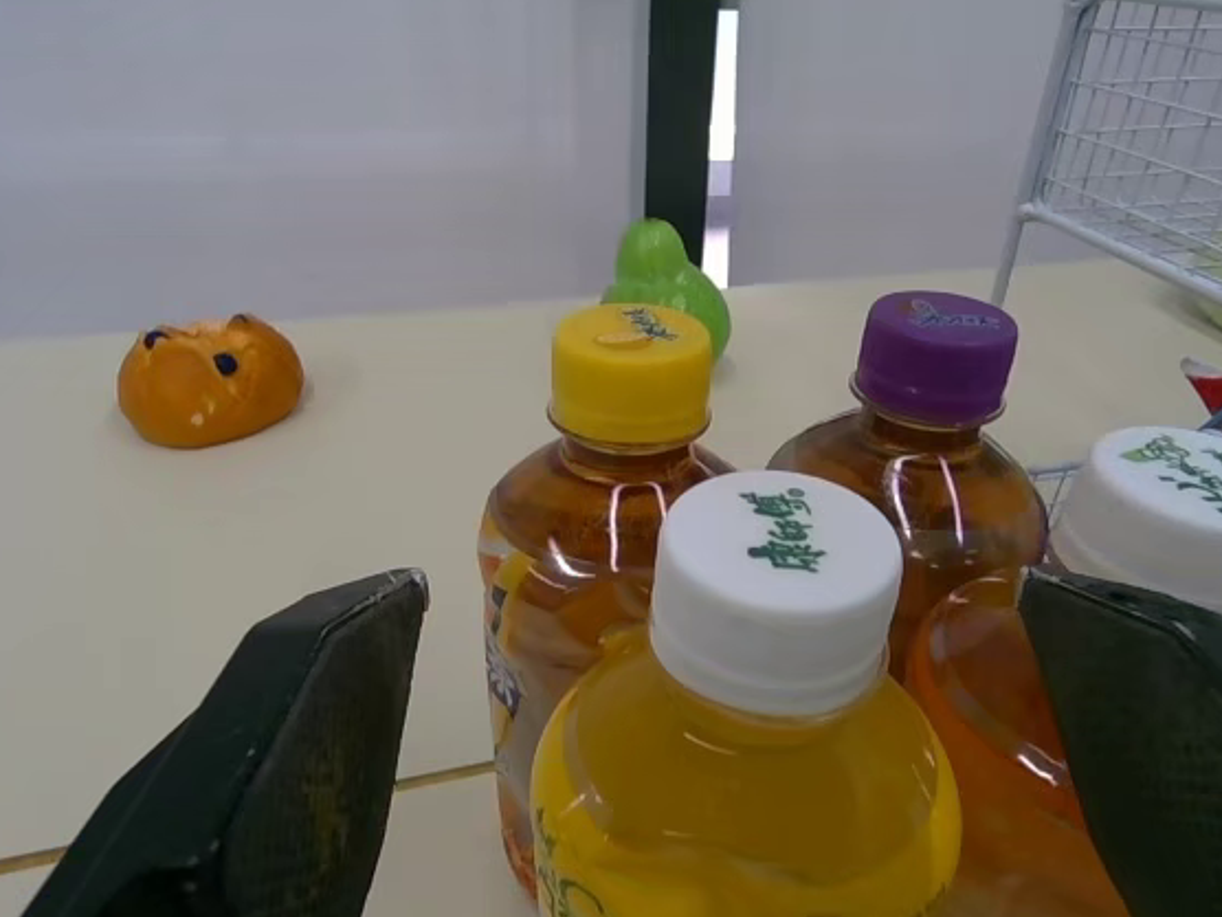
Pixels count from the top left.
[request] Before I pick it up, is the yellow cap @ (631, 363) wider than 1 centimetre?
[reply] yep
